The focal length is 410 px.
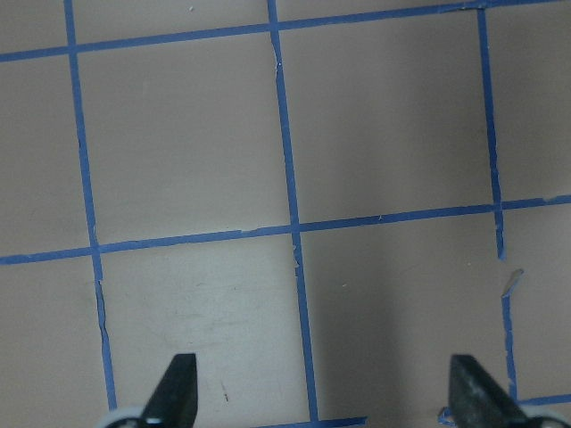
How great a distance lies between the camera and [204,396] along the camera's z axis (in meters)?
0.500

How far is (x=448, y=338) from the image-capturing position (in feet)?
1.630

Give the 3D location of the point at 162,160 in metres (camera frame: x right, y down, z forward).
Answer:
(-0.148, -0.066, 0.492)

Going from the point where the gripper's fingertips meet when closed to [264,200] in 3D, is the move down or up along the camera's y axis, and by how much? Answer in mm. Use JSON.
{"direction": "up", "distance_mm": 76}

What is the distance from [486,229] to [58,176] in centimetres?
51.4

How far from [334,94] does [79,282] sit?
0.377m

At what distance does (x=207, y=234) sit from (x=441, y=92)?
0.324m

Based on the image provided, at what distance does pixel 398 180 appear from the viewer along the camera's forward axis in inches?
19.36

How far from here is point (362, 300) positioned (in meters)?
0.496

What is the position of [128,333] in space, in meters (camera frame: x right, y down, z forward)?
(-0.191, 0.141, 0.498)

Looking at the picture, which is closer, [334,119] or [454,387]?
[454,387]

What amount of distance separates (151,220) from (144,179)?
50mm

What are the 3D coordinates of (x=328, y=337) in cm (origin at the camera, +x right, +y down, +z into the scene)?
(4.9, 14.6, 49.7)

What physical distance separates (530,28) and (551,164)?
16.2 centimetres

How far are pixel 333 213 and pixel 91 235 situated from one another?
29.0cm

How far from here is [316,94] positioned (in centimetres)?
48.9

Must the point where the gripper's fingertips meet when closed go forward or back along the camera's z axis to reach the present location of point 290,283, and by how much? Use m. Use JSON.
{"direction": "forward", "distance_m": 0.335}

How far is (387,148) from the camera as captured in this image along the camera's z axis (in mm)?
491

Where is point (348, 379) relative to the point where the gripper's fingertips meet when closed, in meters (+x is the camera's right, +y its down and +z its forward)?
(0.060, 0.140, 0.338)

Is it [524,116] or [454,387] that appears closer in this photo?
[454,387]

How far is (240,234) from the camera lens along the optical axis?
19.46 inches

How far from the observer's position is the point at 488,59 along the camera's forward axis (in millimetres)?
487

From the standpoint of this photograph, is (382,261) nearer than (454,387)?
No

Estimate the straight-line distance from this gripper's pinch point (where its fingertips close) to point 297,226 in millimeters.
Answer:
336

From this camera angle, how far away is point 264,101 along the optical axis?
489 mm
